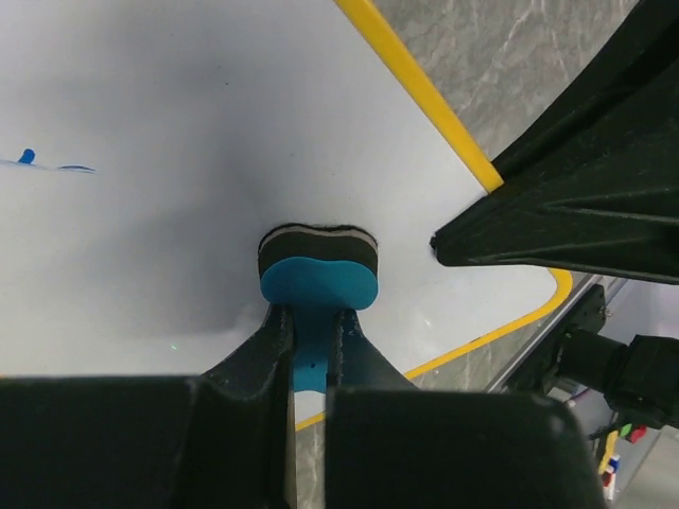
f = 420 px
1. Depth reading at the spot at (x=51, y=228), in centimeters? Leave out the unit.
12.0
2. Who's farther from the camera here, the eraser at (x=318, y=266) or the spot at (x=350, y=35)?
eraser at (x=318, y=266)
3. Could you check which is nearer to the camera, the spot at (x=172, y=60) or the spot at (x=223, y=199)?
spot at (x=172, y=60)
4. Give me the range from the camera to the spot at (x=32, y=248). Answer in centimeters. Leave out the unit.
12.4
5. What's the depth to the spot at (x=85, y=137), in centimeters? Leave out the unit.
10.3
